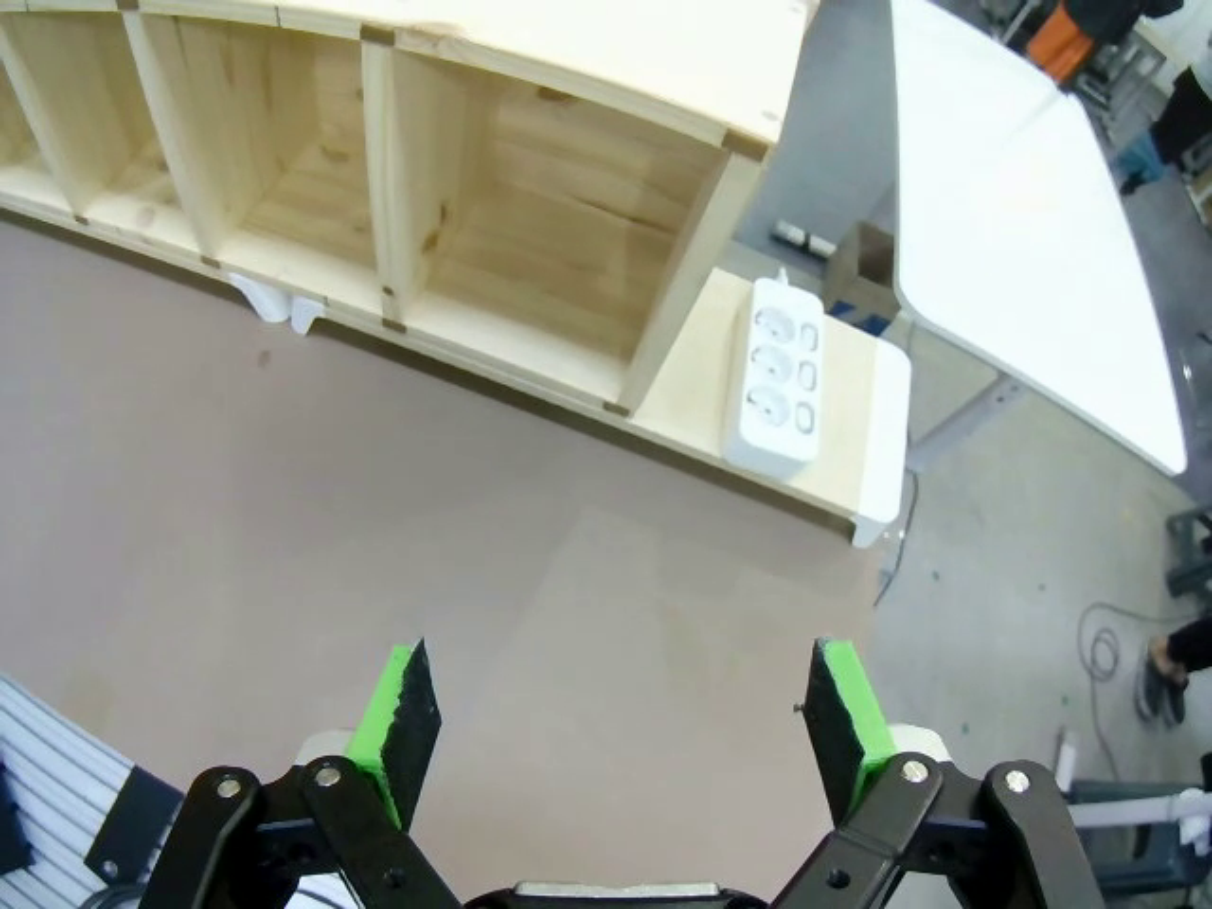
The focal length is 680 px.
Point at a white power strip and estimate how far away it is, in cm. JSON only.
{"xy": [771, 417], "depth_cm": 52.5}
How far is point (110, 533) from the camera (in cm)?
46.4
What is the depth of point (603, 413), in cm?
54.6
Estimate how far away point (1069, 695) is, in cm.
159.7
